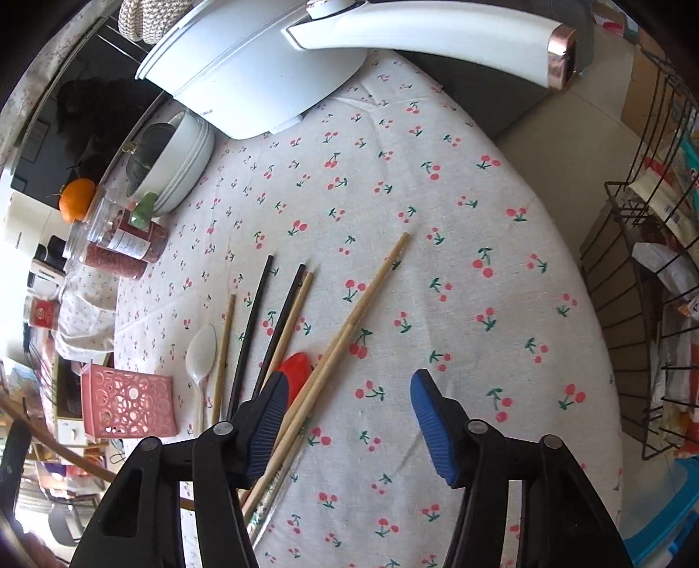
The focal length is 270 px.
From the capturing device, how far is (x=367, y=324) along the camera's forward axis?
15.9cm

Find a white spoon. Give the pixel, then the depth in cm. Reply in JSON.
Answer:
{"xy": [201, 349], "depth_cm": 21.1}

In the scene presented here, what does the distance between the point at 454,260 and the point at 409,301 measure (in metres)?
0.04

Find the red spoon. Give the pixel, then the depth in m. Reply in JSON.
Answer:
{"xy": [299, 365], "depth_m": 0.167}

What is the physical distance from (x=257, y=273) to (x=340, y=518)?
19.3 cm

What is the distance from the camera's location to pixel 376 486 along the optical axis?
13.2cm

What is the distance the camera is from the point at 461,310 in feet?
0.45

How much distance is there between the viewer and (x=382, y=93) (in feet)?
0.65

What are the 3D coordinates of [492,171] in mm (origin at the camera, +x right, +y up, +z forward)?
(93, 90, 144)

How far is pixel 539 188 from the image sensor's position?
1.273 ft

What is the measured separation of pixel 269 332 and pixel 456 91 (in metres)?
0.43

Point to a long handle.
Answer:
(437, 35)

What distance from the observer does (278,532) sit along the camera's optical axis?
0.15m

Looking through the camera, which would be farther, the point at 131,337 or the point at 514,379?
the point at 131,337

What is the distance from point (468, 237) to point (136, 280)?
0.45m

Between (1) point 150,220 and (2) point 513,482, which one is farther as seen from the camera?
(1) point 150,220

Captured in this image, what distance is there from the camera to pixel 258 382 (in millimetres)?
180

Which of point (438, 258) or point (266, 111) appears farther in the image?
point (266, 111)

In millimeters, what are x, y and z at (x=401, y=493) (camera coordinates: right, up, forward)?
(29, -106, 125)

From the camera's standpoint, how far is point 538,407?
105 mm
